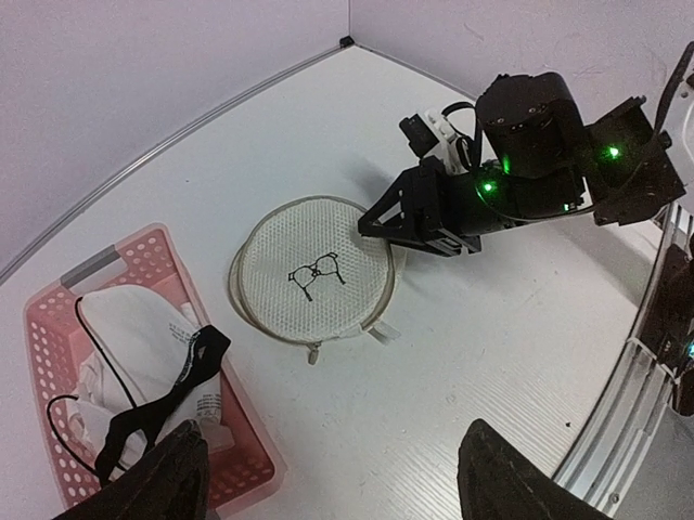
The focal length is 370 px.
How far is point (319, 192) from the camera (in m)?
0.486
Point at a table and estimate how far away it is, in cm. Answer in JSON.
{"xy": [488, 358], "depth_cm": 36.0}
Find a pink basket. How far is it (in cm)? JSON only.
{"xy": [43, 368], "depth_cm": 29.7}
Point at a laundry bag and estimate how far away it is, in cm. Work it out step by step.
Location: (315, 276)
Endpoints: (252, 231), (382, 315)
Apparent size = sqrt((382 - 252)^2 + (315 - 231)^2) = 155 px
Real size ≈ 16.9 cm
Depth = focal length * real size / apparent size = 370 * 16.9 / 155 = 40.3 cm
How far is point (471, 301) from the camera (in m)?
0.395
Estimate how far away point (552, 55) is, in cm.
46.0
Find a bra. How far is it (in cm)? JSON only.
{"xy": [130, 325], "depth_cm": 31.8}
